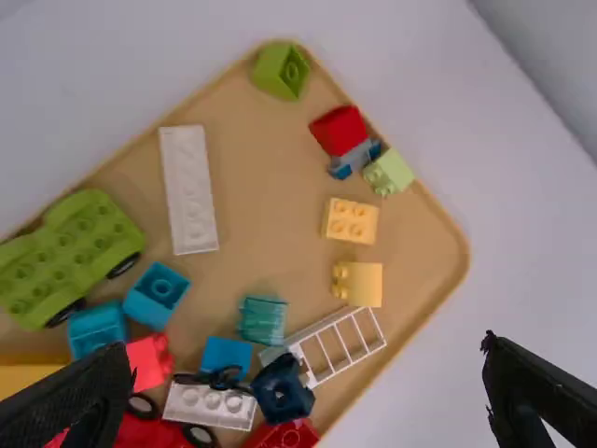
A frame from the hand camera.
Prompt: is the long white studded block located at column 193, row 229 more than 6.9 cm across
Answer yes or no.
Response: No.

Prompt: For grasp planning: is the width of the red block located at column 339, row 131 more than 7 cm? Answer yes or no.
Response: No.

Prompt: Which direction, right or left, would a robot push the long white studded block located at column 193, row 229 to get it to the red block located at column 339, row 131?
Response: Right.

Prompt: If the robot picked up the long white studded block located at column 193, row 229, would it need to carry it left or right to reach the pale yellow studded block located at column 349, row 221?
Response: Right.

